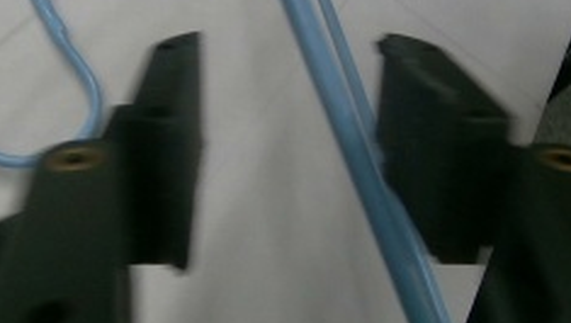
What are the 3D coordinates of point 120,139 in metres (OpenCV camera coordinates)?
(-0.027, -0.004, 0.085)

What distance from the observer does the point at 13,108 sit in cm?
17.9

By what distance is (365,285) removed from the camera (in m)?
0.199

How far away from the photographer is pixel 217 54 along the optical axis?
213 millimetres

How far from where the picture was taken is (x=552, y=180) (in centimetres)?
7.9

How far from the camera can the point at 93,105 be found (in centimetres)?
18.7

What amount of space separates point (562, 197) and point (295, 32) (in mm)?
169

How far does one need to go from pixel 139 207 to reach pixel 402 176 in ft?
0.171

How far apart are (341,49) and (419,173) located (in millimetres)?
143

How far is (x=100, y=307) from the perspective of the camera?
56mm

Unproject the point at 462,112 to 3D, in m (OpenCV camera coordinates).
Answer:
(0.029, -0.008, 0.088)

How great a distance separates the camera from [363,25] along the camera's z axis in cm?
24.3

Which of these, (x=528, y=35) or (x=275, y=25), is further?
(x=528, y=35)

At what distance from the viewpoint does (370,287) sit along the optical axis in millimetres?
200

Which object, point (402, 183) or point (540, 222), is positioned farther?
point (402, 183)

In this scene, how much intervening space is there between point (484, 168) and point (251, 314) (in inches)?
4.50

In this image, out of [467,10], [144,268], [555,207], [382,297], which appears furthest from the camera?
[467,10]

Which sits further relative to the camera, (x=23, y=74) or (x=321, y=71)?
(x=321, y=71)

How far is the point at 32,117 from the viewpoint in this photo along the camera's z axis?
18.0cm

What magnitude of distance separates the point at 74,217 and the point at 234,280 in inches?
4.76

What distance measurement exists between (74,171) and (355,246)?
0.142m

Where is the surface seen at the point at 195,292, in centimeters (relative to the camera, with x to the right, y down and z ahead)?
(-3.0, 4.4, 17.8)

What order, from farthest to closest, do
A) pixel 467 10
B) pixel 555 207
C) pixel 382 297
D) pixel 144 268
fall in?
pixel 467 10, pixel 382 297, pixel 144 268, pixel 555 207
